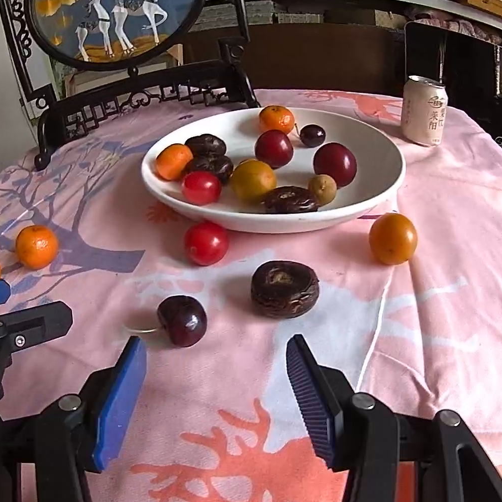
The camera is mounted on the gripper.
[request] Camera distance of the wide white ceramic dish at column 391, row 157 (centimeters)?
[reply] 25.2
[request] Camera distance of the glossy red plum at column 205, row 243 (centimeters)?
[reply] 21.2
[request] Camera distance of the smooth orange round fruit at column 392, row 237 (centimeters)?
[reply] 18.4
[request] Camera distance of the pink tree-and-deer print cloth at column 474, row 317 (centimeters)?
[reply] 15.1
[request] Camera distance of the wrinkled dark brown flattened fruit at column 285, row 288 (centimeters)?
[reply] 17.4
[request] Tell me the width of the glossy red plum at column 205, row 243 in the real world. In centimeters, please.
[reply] 3.2
